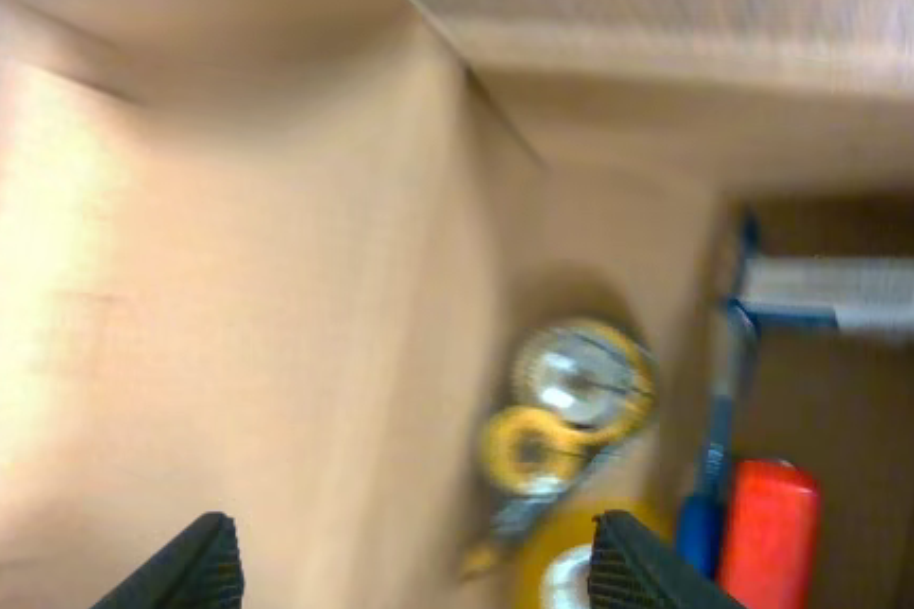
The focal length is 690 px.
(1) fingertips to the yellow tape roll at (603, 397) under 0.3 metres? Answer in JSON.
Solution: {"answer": true}
